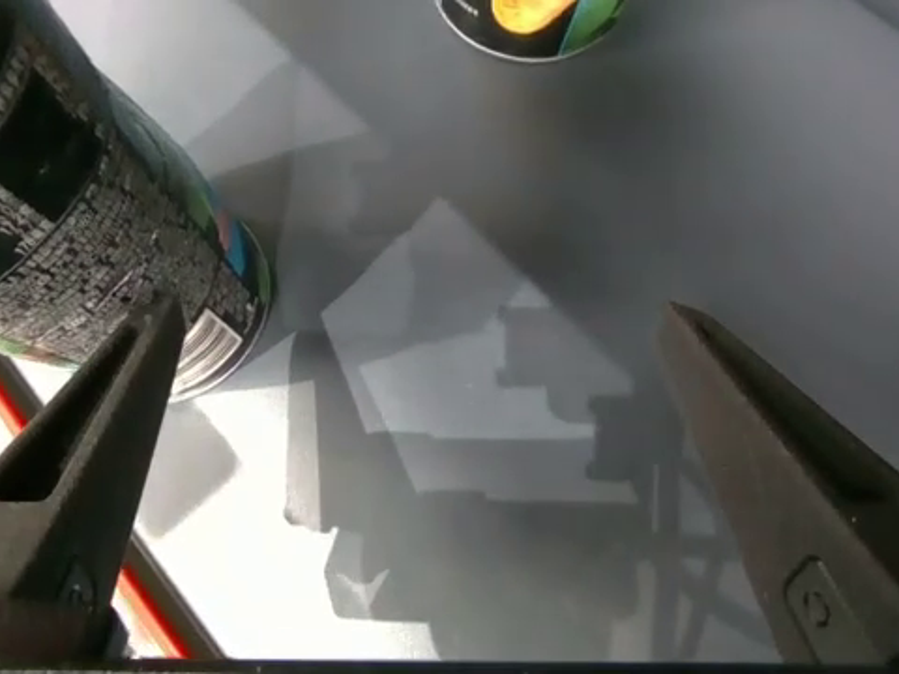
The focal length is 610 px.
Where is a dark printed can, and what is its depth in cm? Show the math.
Location: (534, 30)
Opposite edges: (456, 30), (607, 30)
Apparent size = 607 − 456 = 151 px
True size ≈ 5.2 cm
Distance = focal length × true size / apparent size = 610 × 5.2 / 151 = 21.0 cm
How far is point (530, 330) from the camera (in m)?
0.187
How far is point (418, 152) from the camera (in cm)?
20.4
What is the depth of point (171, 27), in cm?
22.3
